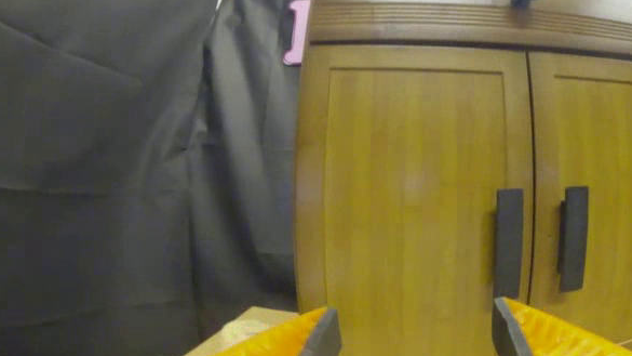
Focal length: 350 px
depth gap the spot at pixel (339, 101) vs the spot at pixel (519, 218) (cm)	6.0
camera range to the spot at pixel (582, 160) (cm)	27.0
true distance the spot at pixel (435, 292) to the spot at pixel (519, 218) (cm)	11.8
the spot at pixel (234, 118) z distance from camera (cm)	98.6
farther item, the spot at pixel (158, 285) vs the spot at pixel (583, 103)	spot at pixel (158, 285)
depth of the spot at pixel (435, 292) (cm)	31.4
